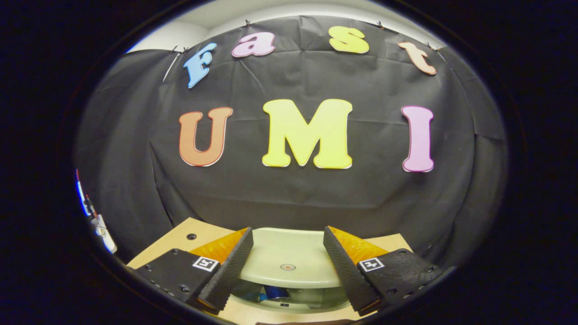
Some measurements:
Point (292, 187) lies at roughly 58.1 centimeters from the camera.
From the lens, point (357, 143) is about 49.5 centimeters away.
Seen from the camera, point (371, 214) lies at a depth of 52.0 centimeters.
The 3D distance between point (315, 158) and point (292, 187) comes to 16.3 centimeters.
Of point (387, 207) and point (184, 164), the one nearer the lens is point (387, 207).
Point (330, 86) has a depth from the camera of 47.7 centimeters.
